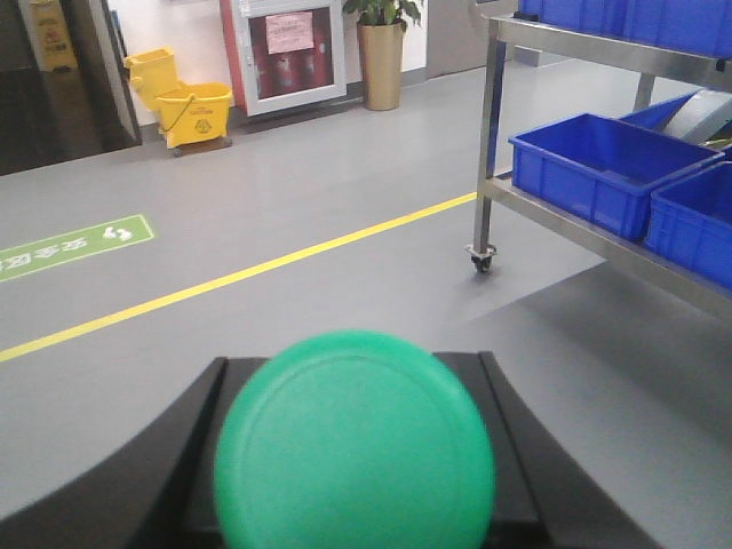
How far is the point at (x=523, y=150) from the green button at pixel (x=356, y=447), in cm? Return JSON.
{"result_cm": 170.5}
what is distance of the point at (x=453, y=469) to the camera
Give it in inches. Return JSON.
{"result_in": 3.0}
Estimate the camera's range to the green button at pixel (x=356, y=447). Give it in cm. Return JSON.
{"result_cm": 7.9}
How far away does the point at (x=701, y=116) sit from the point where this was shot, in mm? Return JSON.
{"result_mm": 1808}
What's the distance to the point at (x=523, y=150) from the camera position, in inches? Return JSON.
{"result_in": 65.9}
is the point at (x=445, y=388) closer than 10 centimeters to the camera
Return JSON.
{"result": true}
